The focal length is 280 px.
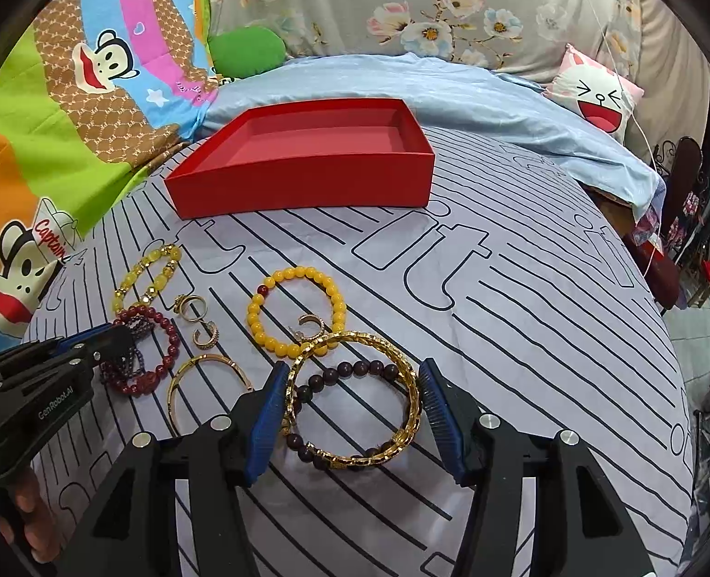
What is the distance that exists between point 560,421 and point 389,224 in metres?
0.186

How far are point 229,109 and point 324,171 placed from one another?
17.96 inches

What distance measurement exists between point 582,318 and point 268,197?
26.7 centimetres

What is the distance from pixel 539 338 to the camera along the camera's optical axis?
0.491 feet

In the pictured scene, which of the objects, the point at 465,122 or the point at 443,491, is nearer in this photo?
the point at 443,491

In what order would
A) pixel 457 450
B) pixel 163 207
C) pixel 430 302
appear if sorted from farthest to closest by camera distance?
1. pixel 163 207
2. pixel 430 302
3. pixel 457 450

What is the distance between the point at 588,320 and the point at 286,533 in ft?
0.746

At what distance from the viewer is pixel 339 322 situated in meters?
0.162

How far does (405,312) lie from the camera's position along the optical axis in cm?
16.9

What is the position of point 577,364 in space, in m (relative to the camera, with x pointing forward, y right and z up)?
(0.135, 0.140, -0.047)

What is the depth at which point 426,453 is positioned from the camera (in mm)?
115

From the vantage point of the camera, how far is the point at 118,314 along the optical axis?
16.7 cm

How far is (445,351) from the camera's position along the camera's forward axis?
150mm

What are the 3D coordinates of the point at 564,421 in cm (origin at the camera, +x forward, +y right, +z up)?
(11.4, 11.7, -7.3)

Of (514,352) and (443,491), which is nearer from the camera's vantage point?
(443,491)

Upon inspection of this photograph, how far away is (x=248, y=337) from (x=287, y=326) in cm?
2.5

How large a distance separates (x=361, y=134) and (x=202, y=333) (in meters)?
0.337

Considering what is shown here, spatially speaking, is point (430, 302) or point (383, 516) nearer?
point (383, 516)

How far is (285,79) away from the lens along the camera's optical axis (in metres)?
0.625

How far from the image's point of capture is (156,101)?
399mm

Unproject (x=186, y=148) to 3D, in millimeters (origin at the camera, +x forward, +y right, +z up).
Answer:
(404, -302, 255)

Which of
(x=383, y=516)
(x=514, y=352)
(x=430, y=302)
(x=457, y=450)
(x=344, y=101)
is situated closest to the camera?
(x=457, y=450)

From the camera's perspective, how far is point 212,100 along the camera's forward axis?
515mm
